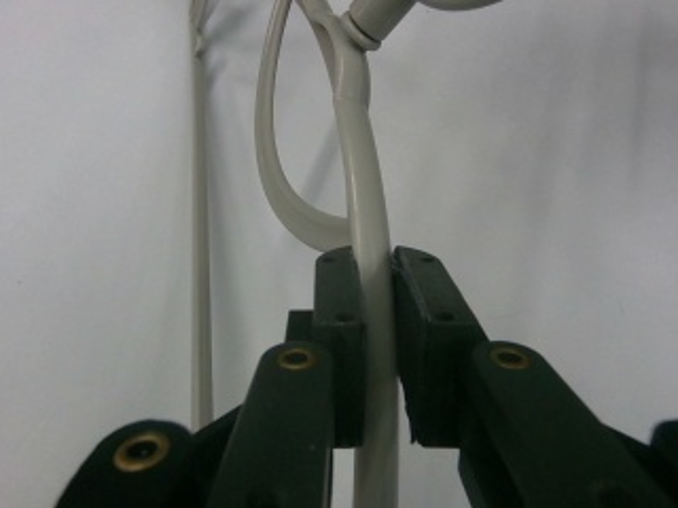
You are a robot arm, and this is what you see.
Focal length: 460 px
How far is pixel (136, 369) from me, looking through this camera? No need to be exact. Reply in plain English.
Its depth is about 188 millimeters.
please estimate depth for pixel (236, 66)
No need to be exact. Reply in plain English.
Somewhere near 265 millimeters.
What depth does the camera see pixel (592, 299) at? No need to be exact. Reply in plain English.
Around 215 millimeters.
Please compute the straight-line distance between pixel (236, 66) and pixel (136, 369). No need to be exact. Reply in plain English.
It's about 176 millimeters.
Tell me how far into the scene pixel (628, 161) sits, measured from the camera. No need to be exact. Reply in plain English.
Pixel (628, 161) sits about 252 millimeters away.
